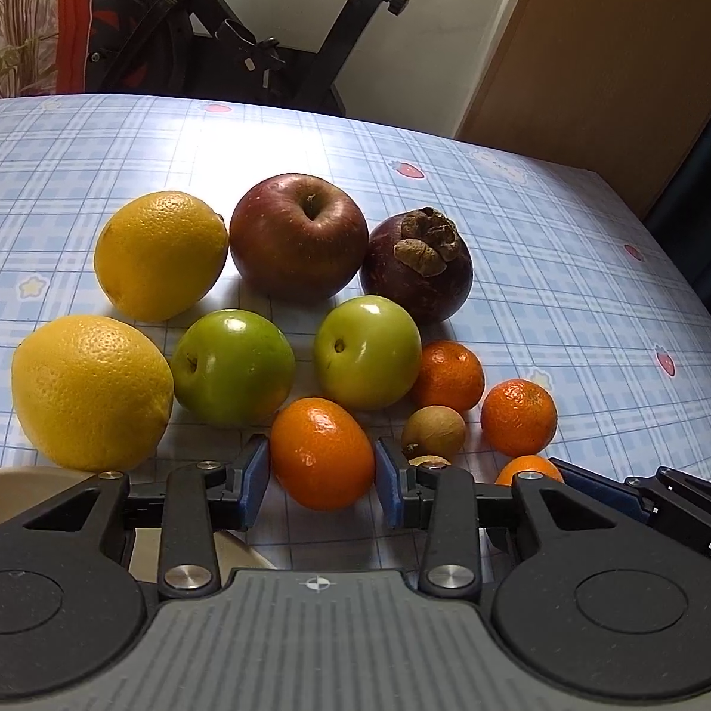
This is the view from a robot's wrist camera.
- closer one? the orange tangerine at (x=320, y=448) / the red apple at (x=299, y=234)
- The orange tangerine.
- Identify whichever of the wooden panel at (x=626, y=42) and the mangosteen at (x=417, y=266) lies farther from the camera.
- The wooden panel.
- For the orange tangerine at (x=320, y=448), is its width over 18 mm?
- Yes.
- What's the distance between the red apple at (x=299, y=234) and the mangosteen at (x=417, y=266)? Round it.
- ~5 cm.
